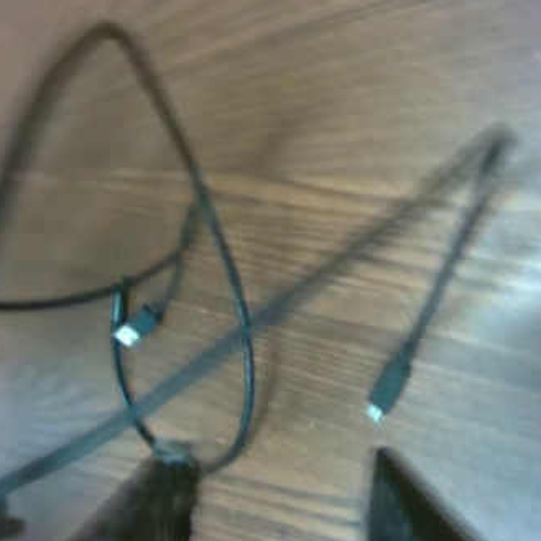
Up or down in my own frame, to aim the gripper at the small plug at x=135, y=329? down
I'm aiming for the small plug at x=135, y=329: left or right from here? left
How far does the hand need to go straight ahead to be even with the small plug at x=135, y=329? 24.2 centimeters
